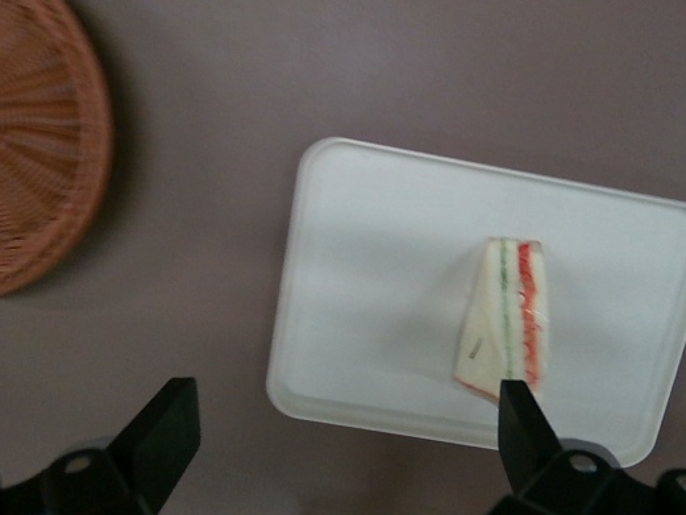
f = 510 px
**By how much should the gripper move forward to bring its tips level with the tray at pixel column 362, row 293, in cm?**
approximately 29.5 centimeters

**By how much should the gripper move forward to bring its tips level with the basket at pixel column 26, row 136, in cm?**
approximately 28.3 centimeters

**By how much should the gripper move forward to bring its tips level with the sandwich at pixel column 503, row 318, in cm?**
approximately 29.6 centimeters

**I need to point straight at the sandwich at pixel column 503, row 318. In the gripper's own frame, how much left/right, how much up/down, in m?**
right: 0.118 meters, then down: 0.087 meters

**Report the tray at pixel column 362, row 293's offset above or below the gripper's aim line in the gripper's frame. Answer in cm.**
down: 6.2 centimeters

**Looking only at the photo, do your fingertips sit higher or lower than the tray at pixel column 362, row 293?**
lower

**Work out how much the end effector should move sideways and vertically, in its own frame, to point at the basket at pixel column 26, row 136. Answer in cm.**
left: 29.3 centimeters, then up: 7.9 centimeters

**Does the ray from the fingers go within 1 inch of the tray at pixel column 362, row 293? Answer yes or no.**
no

